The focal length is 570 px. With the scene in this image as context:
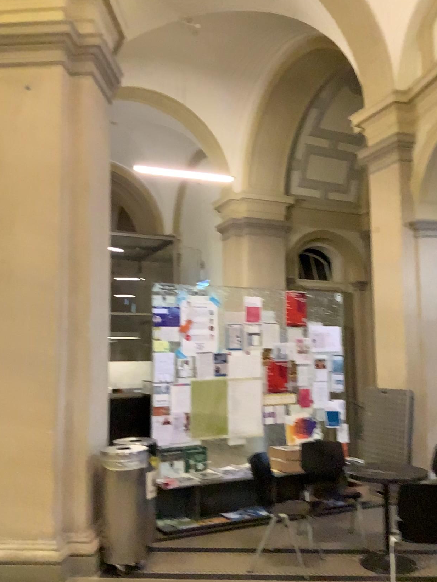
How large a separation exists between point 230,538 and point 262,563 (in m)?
0.55

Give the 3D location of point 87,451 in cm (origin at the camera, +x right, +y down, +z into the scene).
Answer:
(-106, 130, 456)

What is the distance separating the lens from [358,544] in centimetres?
454

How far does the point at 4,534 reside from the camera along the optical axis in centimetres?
419

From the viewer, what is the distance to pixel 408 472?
418 cm

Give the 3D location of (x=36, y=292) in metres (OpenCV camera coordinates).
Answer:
(-1.39, 0.01, 4.38)

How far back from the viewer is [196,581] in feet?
13.2

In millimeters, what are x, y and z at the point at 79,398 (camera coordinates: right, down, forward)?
(-1103, 854, 4494)

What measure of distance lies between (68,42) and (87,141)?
78cm

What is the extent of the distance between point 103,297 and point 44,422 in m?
1.19

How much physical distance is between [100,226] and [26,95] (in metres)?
1.17

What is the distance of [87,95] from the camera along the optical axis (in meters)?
4.84

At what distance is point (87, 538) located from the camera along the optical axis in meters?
4.37

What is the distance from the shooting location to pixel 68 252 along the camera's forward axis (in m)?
4.54

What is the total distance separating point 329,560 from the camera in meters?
4.28

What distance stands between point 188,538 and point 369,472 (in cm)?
169

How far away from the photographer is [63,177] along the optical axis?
4.53 meters
